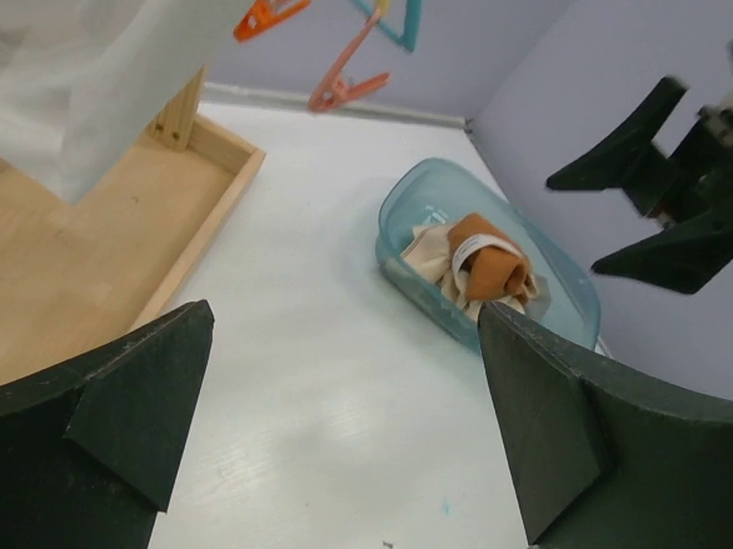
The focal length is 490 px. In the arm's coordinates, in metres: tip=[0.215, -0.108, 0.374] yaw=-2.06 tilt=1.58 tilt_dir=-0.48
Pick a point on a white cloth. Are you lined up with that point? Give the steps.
White cloth: pixel (80, 39)
Spot straight below the gripper: (155, 529)
Gap right in the image ≈ -0.114 m
Gap up in the image ≈ 0.123 m
Image right, in the arm's axes = (cos(yaw), sin(yaw)) = (cos(-2.06), sin(-2.06)) = (-0.470, -0.883)
Image up, in the arm's axes = (-sin(yaw), cos(yaw)) = (0.883, -0.470)
Move = gap right * image right + gap up * image up = -0.114 * (-0.470, -0.883) + 0.123 * (0.883, -0.470) = (0.162, 0.043) m
Goal = tip + move = (0.215, -0.108) + (0.162, 0.043) = (0.377, -0.065) m
Distance to move = sqrt(0.162^2 + 0.043^2) = 0.168 m
Lined up (within 0.02 m)? 0.168 >= 0.02, so no
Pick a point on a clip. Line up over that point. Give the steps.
Clip: pixel (333, 91)
Spot straight below the gripper: (155, 529)
Gap right in the image ≈ 0.015 m
Gap up in the image ≈ 0.217 m
Image right, in the arm's axes = (cos(yaw), sin(yaw)) = (cos(-2.06), sin(-2.06)) = (-0.470, -0.883)
Image up, in the arm's axes = (-sin(yaw), cos(yaw)) = (0.883, -0.470)
Move = gap right * image right + gap up * image up = 0.015 * (-0.470, -0.883) + 0.217 * (0.883, -0.470) = (0.185, -0.115) m
Goal = tip + move = (0.215, -0.108) + (0.185, -0.115) = (0.400, -0.223) m
Distance to move = sqrt(0.185^2 + (-0.115)^2) = 0.218 m
Lined up before the move (within 0.02 m)? 0.218 >= 0.02, so no
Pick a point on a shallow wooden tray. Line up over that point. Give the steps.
Shallow wooden tray: pixel (58, 277)
Spot straight below the gripper: (155, 529)
Gap right in the image ≈ -0.148 m
Gap up in the image ≈ 0.209 m
Image right, in the arm's axes = (cos(yaw), sin(yaw)) = (cos(-2.06), sin(-2.06)) = (-0.470, -0.883)
Image up, in the arm's axes = (-sin(yaw), cos(yaw)) = (0.883, -0.470)
Move = gap right * image right + gap up * image up = -0.148 * (-0.470, -0.883) + 0.209 * (0.883, -0.470) = (0.254, 0.032) m
Goal = tip + move = (0.215, -0.108) + (0.254, 0.032) = (0.469, -0.076) m
Distance to move = sqrt(0.254^2 + 0.032^2) = 0.256 m
Lined up before the move (within 0.02 m)? 0.256 >= 0.02, so no
